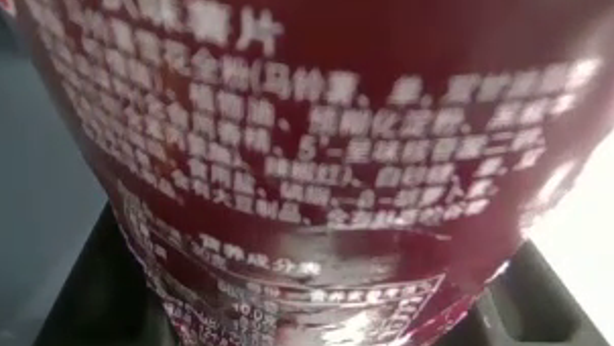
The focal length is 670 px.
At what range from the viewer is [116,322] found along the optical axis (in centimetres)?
8.4

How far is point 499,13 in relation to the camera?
1.49 inches

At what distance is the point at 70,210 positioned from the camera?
0.271 m

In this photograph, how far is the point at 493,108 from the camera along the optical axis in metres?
0.045

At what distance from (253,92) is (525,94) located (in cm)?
1.7

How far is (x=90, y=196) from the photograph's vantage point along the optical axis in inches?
10.89

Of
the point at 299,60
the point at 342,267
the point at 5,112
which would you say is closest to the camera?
the point at 299,60

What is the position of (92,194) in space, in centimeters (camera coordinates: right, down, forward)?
(-9.2, 0.9, 27.8)

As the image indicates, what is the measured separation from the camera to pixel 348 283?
6.3cm

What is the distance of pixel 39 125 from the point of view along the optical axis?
0.289 m

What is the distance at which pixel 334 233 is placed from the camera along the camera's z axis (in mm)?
56

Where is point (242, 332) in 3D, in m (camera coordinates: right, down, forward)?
(-0.007, 0.018, 0.076)

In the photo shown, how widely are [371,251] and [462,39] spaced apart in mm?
24

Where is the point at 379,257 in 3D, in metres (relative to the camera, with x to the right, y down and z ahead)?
(0.006, 0.007, 0.059)

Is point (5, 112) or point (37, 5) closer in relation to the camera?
point (37, 5)

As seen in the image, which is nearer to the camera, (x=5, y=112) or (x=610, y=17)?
(x=610, y=17)

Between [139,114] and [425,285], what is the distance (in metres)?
0.034

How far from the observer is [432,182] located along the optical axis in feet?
0.165

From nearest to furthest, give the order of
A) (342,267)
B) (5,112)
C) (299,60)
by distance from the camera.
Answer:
(299,60)
(342,267)
(5,112)

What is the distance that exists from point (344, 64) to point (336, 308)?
0.112ft

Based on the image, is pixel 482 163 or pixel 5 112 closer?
pixel 482 163
